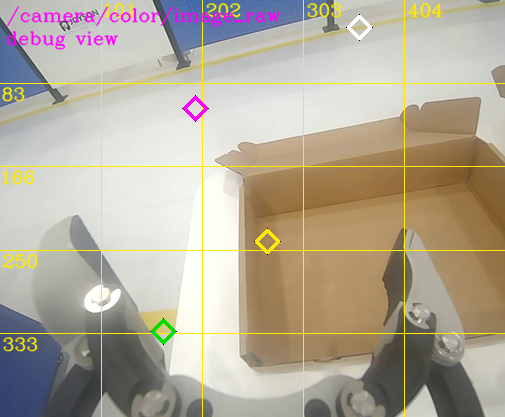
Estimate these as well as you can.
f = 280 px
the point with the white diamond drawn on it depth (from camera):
2.70 m
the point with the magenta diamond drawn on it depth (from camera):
2.37 m
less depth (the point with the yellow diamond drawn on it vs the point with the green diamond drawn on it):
the point with the yellow diamond drawn on it
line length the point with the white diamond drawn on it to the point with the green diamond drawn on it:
3.11 m
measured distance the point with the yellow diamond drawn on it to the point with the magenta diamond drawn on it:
2.22 m
